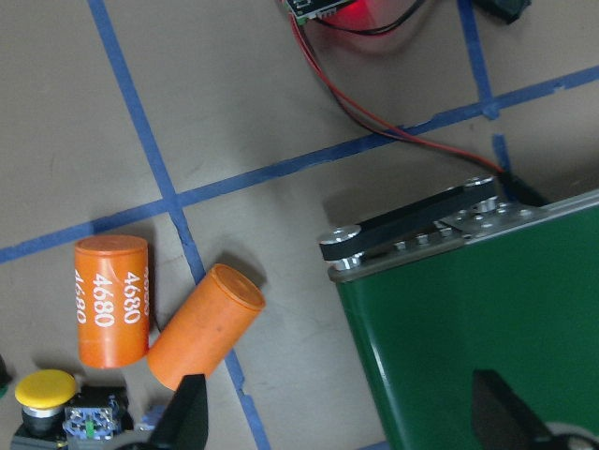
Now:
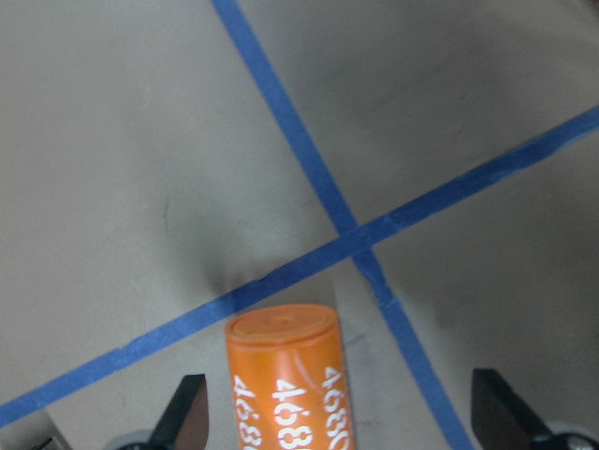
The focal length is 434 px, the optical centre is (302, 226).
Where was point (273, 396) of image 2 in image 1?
[93, 282]
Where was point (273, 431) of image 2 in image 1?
[91, 302]
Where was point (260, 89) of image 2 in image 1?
[123, 96]
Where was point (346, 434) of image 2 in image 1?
[138, 312]
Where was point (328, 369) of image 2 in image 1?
[129, 273]
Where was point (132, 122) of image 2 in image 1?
[34, 101]
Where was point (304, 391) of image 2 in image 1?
[112, 282]
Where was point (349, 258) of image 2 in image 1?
[167, 212]
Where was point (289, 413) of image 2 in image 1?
[101, 293]
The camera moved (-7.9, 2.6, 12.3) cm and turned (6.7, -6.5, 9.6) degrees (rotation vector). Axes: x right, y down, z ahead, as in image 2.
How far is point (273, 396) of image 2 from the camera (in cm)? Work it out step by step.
Same point in image 1: (93, 282)
Lens distortion: small
With the camera's turn undone = (93, 282) rotated by (-6.7, 6.5, -9.6) degrees = (162, 360)
Shift in x = 162 - 273 = -111 px
Pixels from centre = 162 - 302 = -140 px
Depth = (focal length × move right - pixels from centre × move ahead) / shift = (434 × (-7.9) - (-140) × 12.3) / (-111) = (-3428.6 - (-1722)) / (-111) = -1706.6 / (-111) = 15.4 cm
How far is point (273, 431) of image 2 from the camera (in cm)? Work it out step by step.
Same point in image 1: (91, 302)
Lens distortion: small
With the camera's turn undone = (91, 302) rotated by (-6.7, 6.5, -9.6) degrees = (162, 381)
Shift in x = 162 - 273 = -111 px
Pixels from centre = 162 - 302 = -140 px
Depth = (focal length × move right - pixels from centre × move ahead) / shift = (434 × (-7.9) - (-140) × 12.3) / (-111) = (-3428.6 - (-1722)) / (-111) = -1706.6 / (-111) = 15.4 cm
